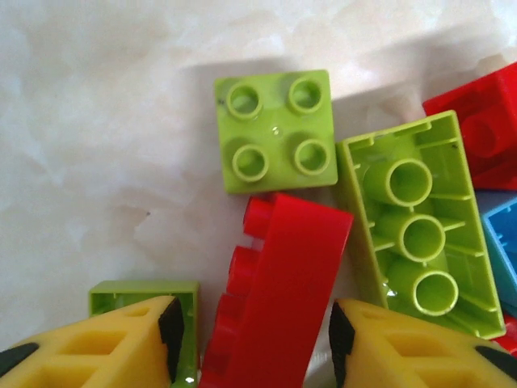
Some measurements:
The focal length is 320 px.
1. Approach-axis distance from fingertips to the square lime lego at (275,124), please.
15 millimetres
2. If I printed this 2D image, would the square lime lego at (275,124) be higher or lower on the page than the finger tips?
Higher
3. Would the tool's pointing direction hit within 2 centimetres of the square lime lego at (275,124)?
No
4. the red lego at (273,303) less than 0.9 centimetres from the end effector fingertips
No
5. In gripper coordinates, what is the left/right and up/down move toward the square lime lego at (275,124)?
5 millimetres right, then 52 millimetres up
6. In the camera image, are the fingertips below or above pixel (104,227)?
Below
